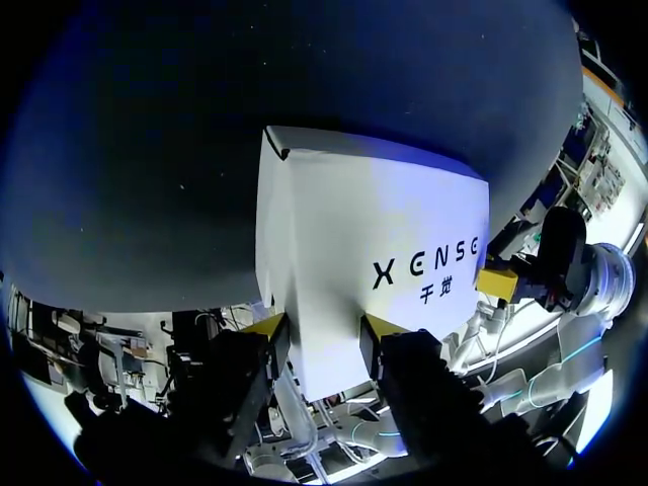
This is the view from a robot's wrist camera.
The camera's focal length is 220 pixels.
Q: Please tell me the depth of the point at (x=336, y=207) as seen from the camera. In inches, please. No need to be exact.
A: About 4 in
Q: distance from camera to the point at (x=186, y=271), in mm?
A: About 166 mm
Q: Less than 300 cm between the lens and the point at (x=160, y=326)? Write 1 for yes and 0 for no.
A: 1
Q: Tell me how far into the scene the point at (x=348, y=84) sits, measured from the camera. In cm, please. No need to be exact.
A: About 10 cm
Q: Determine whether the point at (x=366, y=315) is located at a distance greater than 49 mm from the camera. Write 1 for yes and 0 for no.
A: 1
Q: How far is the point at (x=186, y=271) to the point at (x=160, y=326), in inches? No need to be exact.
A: About 101 in
